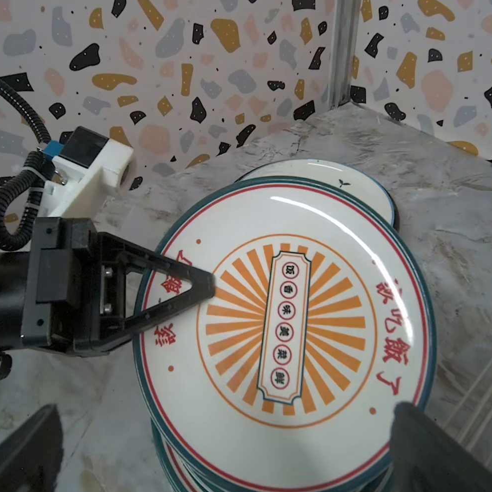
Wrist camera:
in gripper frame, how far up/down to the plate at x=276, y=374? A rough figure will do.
0.08 metres down
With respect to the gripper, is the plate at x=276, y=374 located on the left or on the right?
Right
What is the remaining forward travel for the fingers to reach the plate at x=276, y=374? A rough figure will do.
Approximately 0.08 metres
